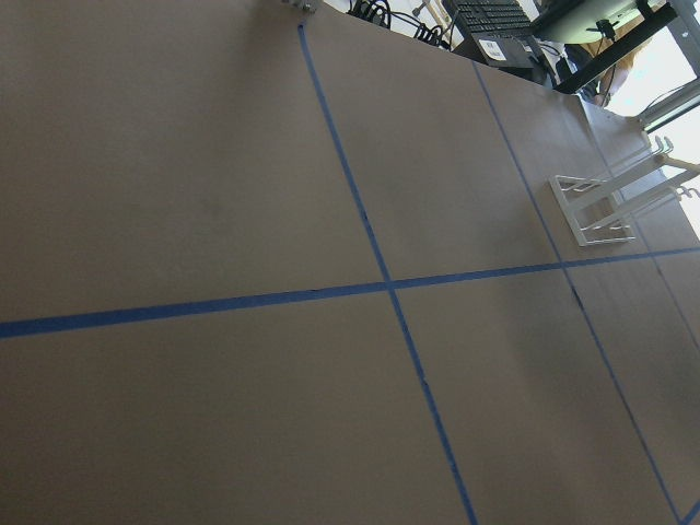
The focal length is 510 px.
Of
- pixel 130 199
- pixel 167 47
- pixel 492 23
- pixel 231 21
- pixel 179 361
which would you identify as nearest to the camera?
pixel 179 361

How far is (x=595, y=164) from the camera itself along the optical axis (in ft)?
3.56

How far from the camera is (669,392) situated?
33.61 inches

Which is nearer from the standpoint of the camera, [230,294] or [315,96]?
[230,294]

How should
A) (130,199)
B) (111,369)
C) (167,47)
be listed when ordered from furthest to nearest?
(167,47) → (130,199) → (111,369)

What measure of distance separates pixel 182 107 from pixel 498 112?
602 mm

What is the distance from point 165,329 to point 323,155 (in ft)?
0.89

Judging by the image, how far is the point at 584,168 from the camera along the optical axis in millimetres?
1035

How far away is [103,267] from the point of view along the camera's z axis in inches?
14.48

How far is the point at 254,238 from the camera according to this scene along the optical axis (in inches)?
18.12

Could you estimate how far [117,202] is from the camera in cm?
39.5

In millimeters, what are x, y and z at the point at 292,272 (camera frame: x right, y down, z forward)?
(-54, 7, 471)

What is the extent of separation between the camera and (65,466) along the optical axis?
1.004 feet

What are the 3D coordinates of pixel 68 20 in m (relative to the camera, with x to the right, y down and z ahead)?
(-0.241, -0.209, 0.432)

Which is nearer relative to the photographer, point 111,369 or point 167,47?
point 111,369

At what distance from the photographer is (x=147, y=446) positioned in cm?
33.8

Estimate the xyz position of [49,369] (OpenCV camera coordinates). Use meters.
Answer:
(-0.191, 0.066, 0.322)

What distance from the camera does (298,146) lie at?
0.54 meters

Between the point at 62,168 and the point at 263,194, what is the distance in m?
0.17

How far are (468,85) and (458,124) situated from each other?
0.395 feet

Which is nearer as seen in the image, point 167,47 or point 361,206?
point 167,47

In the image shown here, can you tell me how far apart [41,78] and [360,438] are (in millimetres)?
391

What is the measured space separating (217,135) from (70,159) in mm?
136
